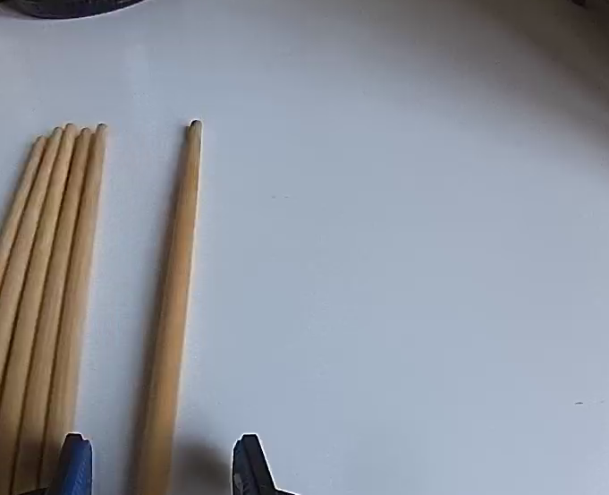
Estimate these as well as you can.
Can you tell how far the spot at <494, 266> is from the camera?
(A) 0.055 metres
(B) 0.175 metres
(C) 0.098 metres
B
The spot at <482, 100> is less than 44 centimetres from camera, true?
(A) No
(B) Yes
B
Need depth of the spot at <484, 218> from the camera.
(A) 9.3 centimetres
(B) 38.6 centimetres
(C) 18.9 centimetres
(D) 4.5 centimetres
C
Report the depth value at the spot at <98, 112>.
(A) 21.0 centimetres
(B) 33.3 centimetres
A
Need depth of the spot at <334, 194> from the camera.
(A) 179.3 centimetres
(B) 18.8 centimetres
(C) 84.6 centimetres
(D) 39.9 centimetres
B
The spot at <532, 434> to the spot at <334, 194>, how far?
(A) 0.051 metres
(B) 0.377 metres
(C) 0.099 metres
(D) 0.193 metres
C
